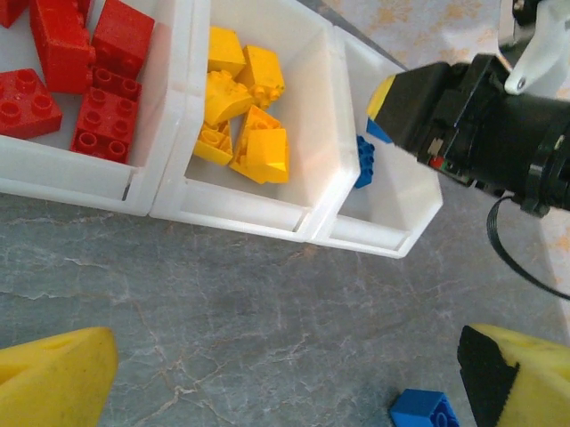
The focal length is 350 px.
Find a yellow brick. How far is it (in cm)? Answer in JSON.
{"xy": [228, 100], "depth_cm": 25.1}
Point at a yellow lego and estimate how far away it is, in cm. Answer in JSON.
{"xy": [262, 77], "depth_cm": 29.0}
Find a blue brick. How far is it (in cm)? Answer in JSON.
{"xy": [419, 408], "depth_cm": 28.5}
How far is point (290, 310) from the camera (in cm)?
28.0
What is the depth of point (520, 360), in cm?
7.0
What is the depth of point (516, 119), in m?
0.193
